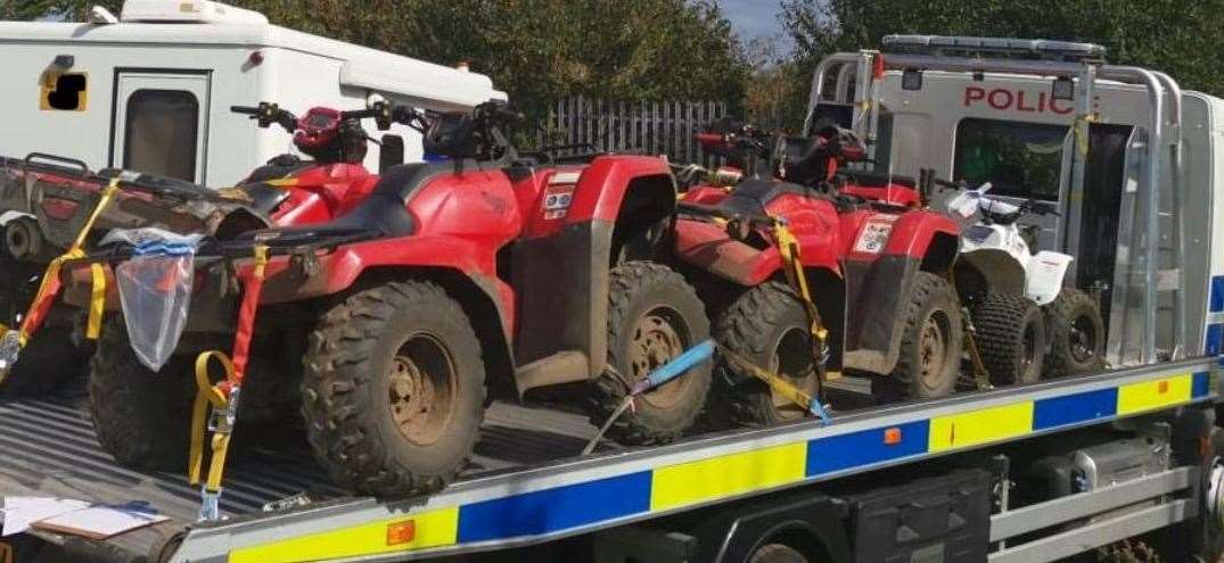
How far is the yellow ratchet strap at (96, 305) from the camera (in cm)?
418.4
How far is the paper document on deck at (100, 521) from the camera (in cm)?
387.3
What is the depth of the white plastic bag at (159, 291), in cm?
409.0
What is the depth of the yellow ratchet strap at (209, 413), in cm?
403.1
